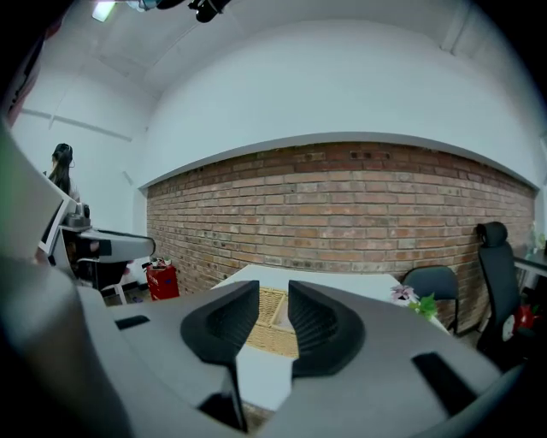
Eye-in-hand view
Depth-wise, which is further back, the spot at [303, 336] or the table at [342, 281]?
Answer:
the table at [342, 281]
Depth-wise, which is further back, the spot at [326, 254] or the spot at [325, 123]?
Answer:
the spot at [326, 254]
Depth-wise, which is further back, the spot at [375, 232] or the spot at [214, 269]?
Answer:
the spot at [214, 269]
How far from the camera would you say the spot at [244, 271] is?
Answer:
25.7 inches
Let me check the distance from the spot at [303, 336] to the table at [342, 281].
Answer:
22.2 inches
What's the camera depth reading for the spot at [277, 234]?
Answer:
27.7 inches
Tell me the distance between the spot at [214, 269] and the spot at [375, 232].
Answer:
40.8 inches
